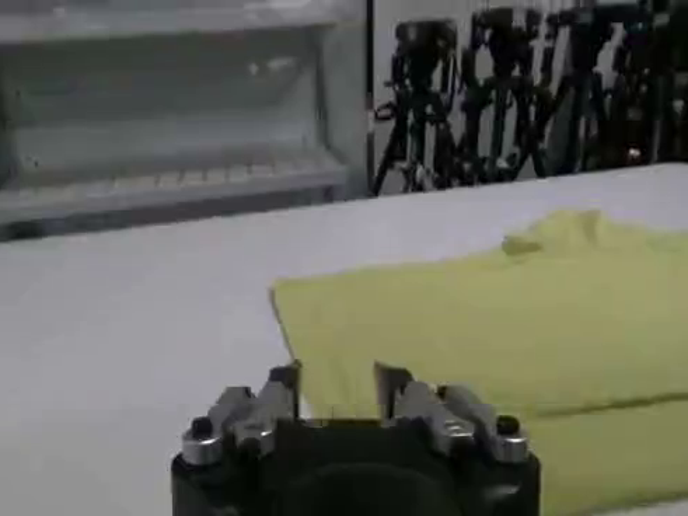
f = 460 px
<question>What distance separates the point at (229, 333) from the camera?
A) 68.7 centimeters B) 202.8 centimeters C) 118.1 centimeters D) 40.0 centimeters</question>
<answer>D</answer>
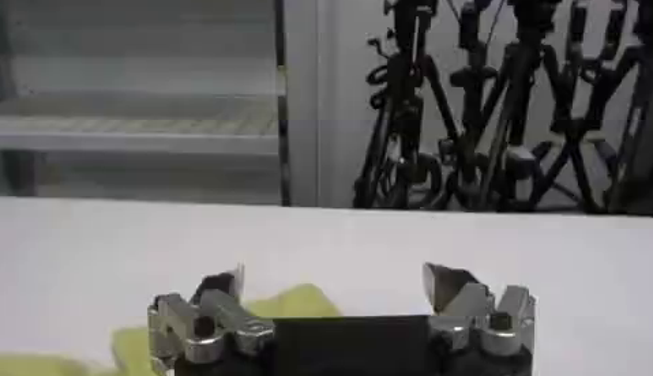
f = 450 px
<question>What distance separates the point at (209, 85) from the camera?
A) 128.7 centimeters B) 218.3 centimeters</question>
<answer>A</answer>
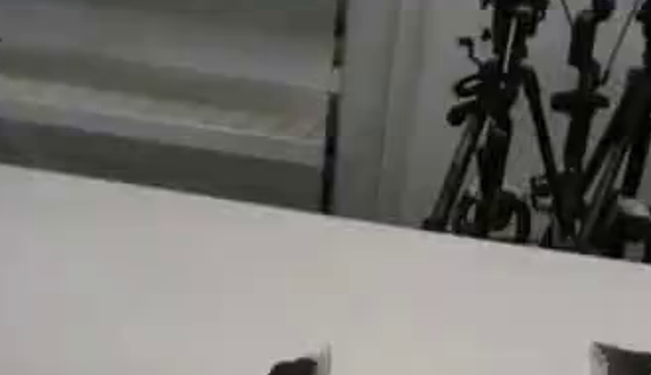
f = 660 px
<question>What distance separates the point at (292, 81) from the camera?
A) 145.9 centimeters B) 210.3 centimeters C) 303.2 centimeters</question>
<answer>A</answer>
